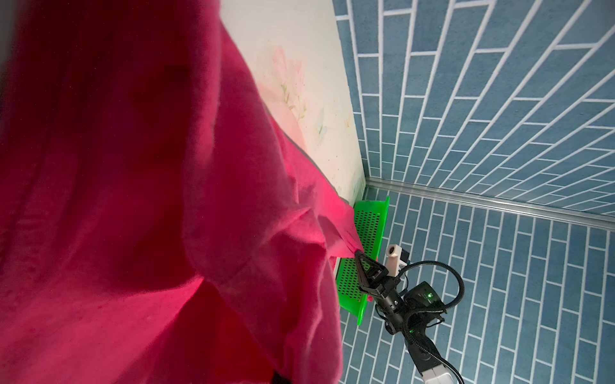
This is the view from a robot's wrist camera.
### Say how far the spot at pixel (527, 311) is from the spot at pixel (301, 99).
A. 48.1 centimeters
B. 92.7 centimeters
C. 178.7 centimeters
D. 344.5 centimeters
B.

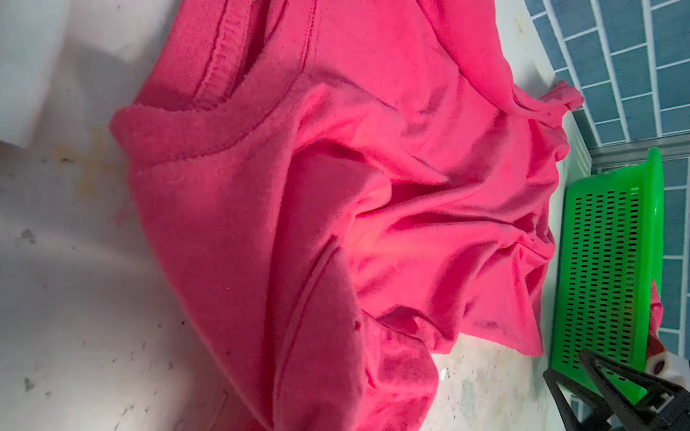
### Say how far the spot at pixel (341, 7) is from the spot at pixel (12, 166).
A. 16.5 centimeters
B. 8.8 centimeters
A.

